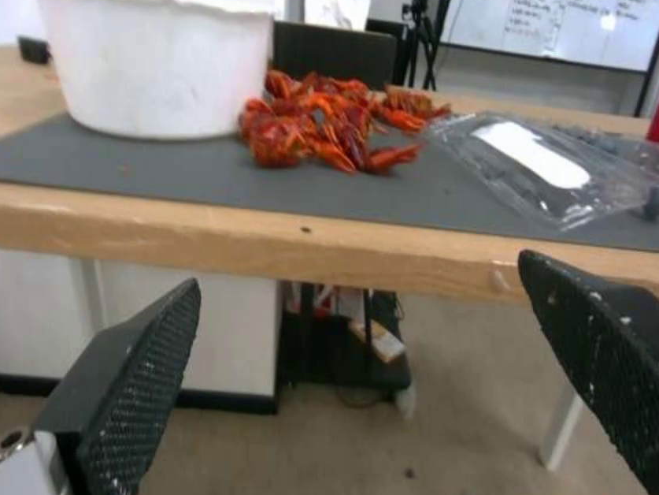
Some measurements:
| the surface at (257, 299) z-depth | 1.029m. |
| depth of the surface at (133, 355) | 0.079m. |
| the surface at (181, 235) depth | 0.226m. |
| the surface at (257, 299) / the surface at (392, 214) distance | 0.807m. |
| measured distance the surface at (0, 150) to the surface at (133, 355) | 0.307m. |
| the surface at (392, 214) z-depth | 0.268m. |
